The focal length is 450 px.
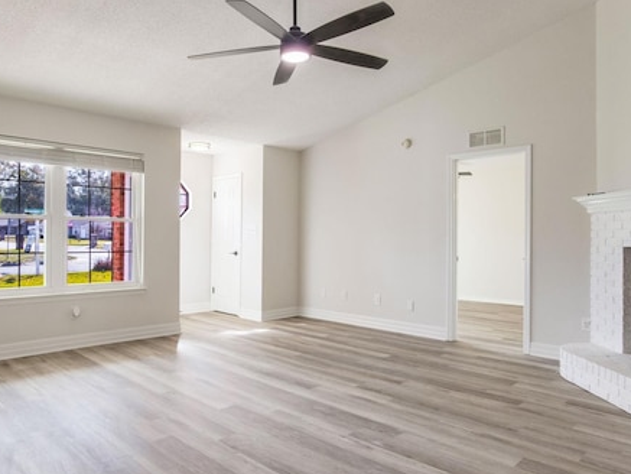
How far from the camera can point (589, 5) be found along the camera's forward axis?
4.48 m

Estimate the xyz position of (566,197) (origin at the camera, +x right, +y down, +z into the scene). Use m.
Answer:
(2.45, -0.38, 4.64)

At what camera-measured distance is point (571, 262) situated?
460cm

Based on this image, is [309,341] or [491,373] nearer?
[491,373]

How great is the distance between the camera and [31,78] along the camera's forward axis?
12.7 ft

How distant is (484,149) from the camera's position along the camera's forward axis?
16.9 feet

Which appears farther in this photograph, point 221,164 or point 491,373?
point 221,164

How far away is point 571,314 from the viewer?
15.0ft

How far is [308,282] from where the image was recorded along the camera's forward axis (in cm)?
689

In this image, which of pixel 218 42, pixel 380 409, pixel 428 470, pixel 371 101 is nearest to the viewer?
pixel 428 470

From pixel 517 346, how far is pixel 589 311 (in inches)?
37.7

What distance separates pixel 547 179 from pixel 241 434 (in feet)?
12.8

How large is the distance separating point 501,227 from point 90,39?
7680 millimetres

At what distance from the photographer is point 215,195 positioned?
734 centimetres

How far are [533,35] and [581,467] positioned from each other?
412 cm

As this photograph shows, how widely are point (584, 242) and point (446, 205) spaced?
1409 millimetres

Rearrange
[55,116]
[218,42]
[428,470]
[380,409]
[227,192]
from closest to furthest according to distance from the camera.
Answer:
[428,470] < [380,409] < [218,42] < [55,116] < [227,192]

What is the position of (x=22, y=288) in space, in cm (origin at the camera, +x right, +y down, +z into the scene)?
(-304, 53, 437)

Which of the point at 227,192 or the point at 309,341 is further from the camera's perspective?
the point at 227,192

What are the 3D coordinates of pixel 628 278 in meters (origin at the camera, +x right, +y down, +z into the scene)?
(2.54, 0.34, 3.88)

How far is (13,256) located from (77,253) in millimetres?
629

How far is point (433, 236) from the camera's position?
5.47 m

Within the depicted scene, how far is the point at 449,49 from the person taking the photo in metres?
4.76
